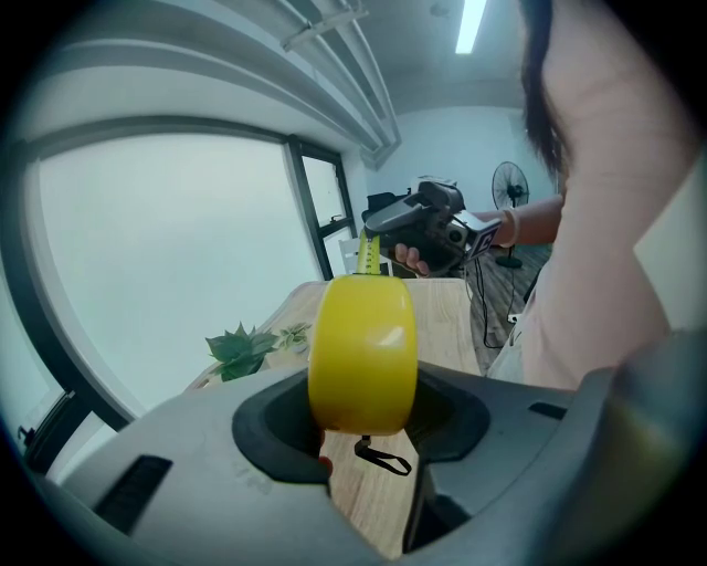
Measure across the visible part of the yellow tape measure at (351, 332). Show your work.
Physical span ≈ 4.5 cm
Opposite edges: (315, 329), (415, 339)
Apparent span = sqrt((415 - 315)^2 + (339 - 329)^2) = 100 px
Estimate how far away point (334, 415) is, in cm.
6.6
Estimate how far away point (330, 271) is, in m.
1.60
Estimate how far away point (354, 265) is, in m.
1.25
